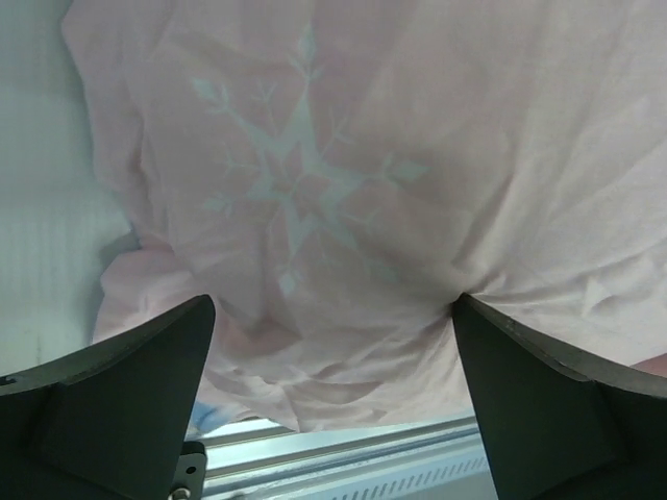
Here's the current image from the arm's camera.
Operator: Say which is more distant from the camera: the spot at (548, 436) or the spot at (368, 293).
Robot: spot at (368, 293)
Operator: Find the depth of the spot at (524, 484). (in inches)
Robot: 3.7
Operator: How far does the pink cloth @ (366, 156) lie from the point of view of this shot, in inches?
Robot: 5.0
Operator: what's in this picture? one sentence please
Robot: a wrinkled pale pink cloth with a light snowflake design lies on a light surface, with two dark gripper fingers in front of it and a metallic-looking rail along the bottom.
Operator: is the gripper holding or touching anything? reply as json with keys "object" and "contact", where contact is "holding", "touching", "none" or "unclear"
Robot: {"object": "pink cloth", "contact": "unclear"}
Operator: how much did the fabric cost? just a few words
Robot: can't tell from a photo
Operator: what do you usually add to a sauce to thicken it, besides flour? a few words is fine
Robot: cornstarch mixed with cold water
